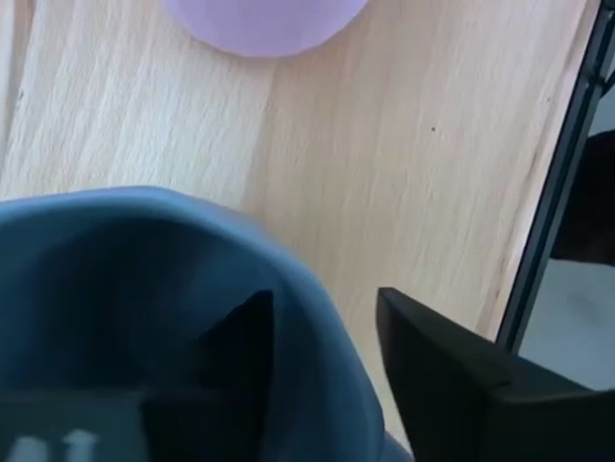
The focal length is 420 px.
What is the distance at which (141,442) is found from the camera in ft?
0.117

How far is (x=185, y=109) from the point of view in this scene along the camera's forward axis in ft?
0.500

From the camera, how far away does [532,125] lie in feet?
0.554

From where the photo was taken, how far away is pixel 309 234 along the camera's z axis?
6.42 inches

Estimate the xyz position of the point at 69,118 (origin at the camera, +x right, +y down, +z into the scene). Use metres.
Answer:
(-0.088, -0.041, 0.148)

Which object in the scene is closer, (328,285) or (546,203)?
(328,285)

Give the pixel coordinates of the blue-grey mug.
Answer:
[103, 295]

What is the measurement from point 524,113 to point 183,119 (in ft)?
0.435

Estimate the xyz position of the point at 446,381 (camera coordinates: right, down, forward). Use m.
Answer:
(0.023, 0.025, 0.070)

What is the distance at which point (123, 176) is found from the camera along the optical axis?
0.499 ft

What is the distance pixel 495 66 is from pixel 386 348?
0.125m

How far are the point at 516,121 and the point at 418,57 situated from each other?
0.047m

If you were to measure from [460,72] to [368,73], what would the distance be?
36mm

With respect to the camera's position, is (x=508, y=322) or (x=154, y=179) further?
(x=508, y=322)

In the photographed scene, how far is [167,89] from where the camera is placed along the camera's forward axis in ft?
0.494

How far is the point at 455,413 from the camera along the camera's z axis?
0.067 m

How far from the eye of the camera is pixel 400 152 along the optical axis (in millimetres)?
164
